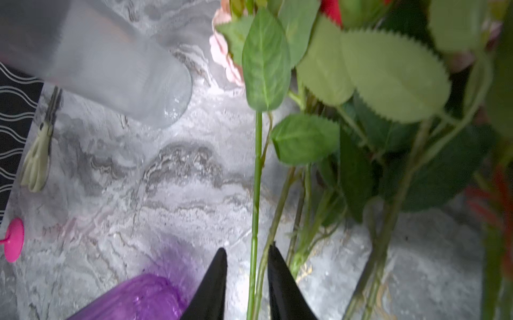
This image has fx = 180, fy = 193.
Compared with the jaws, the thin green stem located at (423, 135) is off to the right.
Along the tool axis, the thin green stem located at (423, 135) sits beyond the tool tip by 0.014 m.
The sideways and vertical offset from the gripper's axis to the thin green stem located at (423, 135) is 0.081 m to the right and 0.059 m up.
